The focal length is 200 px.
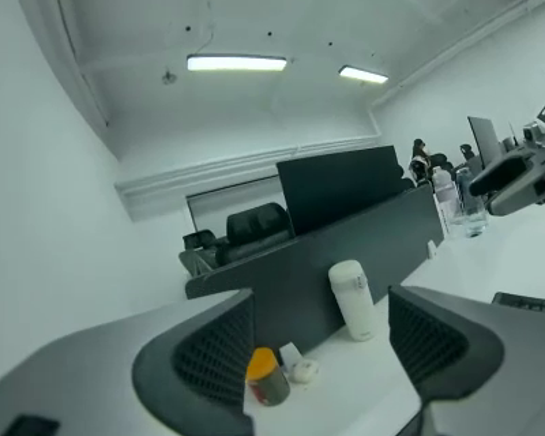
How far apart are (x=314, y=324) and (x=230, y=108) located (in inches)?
141.54

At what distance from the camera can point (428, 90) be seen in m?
2.842

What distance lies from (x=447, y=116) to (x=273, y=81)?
333.3cm

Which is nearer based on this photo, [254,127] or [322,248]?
[322,248]

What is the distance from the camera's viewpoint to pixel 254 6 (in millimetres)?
1706

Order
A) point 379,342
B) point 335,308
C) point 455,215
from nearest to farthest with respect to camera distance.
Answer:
point 379,342 < point 335,308 < point 455,215

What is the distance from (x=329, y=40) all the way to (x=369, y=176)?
10.143 feet

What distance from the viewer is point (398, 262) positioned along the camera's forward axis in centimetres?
54.0

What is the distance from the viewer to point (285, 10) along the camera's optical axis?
1.823 metres

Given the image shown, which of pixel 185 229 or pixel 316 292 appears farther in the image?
pixel 185 229

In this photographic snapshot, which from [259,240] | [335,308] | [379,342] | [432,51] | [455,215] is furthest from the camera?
[432,51]

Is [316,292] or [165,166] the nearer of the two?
[316,292]

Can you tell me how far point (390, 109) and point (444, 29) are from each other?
6.753 feet

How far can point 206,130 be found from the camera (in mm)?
3081

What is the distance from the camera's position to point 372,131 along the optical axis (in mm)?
4219

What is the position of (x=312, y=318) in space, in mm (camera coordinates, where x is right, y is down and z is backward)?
(81, 221, -431)

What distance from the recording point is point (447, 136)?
9.298 ft

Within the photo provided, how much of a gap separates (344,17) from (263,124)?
214.0 centimetres

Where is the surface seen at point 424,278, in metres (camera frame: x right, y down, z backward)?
(0.438, 0.195, -0.505)

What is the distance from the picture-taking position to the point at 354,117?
410.2 centimetres

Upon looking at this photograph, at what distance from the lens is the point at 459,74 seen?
2.194 m

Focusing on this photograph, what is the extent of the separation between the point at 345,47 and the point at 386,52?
3.254ft

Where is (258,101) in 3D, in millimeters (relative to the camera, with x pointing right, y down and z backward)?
(-320, -2070, -3402)
